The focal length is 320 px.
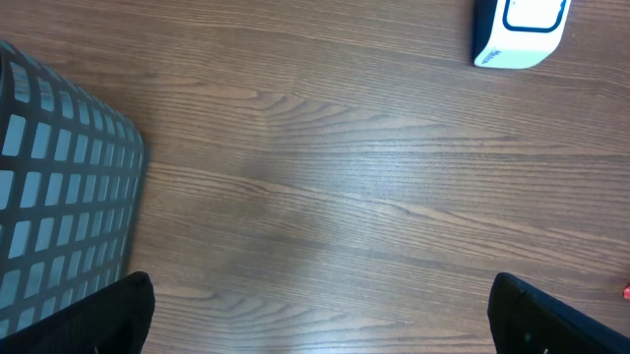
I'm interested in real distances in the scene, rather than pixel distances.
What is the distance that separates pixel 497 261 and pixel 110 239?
498mm

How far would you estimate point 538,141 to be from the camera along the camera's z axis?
0.453m

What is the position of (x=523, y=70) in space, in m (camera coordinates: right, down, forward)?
(0.298, -0.156, 0.457)

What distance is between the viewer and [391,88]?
45.3cm

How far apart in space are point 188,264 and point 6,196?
253 millimetres

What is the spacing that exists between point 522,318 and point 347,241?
0.365 metres

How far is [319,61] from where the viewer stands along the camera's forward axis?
1.489 ft

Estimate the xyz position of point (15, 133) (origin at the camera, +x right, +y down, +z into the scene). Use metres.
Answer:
(-0.199, -0.030, 0.209)

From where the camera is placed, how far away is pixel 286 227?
0.442 m

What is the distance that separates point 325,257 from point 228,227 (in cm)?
13.9

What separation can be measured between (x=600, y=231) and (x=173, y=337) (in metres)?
0.616

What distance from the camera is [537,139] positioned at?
453mm

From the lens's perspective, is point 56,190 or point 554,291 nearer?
point 56,190

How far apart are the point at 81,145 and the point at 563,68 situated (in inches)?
23.90

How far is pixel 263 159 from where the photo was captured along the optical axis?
44.6 centimetres

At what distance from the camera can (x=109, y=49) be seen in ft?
1.480

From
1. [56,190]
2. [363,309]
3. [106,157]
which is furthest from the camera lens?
[363,309]

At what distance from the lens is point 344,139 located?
44.9 cm

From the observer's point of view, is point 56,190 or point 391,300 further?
point 391,300

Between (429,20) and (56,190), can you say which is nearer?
(56,190)

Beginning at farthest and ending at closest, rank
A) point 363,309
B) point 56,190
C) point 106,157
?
1. point 363,309
2. point 106,157
3. point 56,190

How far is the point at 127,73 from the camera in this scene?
1.476 ft

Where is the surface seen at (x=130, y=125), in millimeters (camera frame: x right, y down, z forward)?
(-228, -65, 388)
